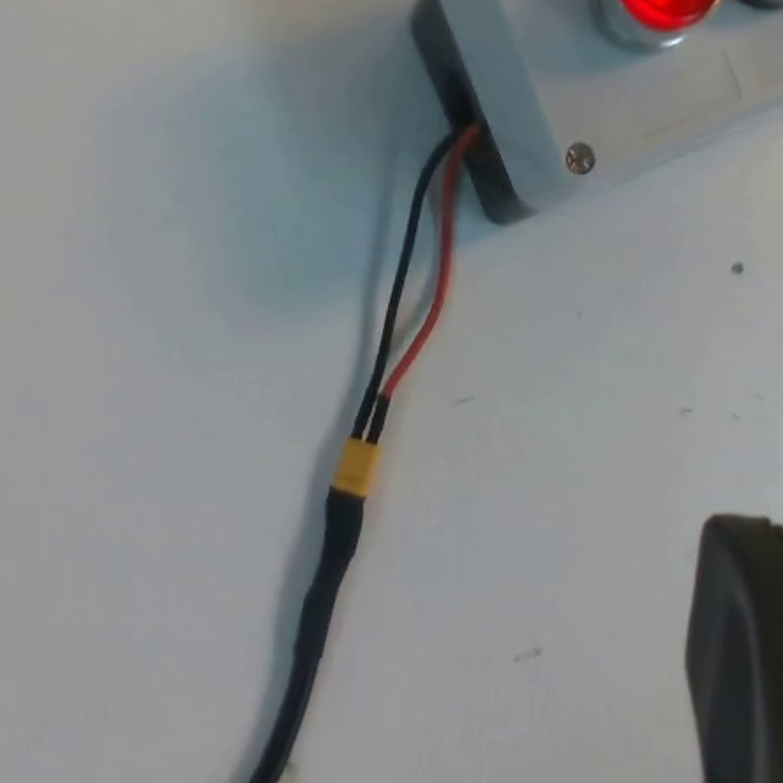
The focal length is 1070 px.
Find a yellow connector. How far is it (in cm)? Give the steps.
Position in the image: (355, 466)
Edge pixels: (347, 495), (365, 441)
Span in the image = sqrt((365 - 347)^2 + (495 - 441)^2) = 57 px
Physical span: about 1.6 cm
Distance = focal length * physical span / span in the image = 1070 * 1.6 / 57 = 30.0 cm
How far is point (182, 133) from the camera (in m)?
0.316
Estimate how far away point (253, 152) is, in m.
0.318
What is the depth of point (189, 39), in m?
0.319
